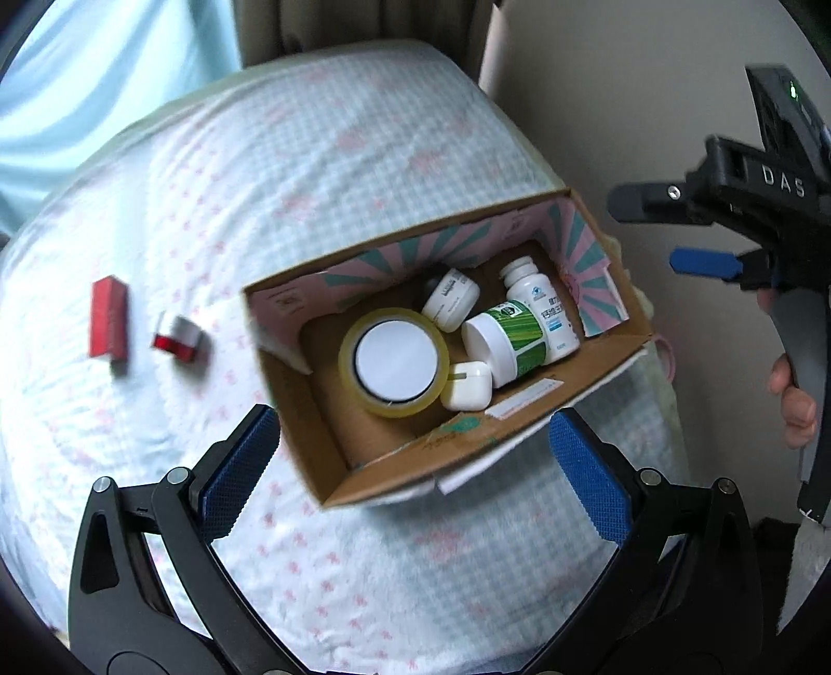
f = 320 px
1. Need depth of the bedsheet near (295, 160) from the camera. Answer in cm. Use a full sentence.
Along the camera's viewing axis, the bedsheet near (295, 160) is 36.4 cm out.
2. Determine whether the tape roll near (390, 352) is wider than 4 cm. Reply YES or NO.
YES
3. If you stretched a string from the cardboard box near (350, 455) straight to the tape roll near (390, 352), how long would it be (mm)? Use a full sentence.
The real-world distance between the cardboard box near (350, 455) and the tape roll near (390, 352) is approximately 107 mm.
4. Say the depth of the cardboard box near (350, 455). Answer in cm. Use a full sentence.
From the viewpoint of this photo, the cardboard box near (350, 455) is 27.7 cm away.
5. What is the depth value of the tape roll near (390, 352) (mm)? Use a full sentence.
From the viewpoint of this photo, the tape roll near (390, 352) is 271 mm away.
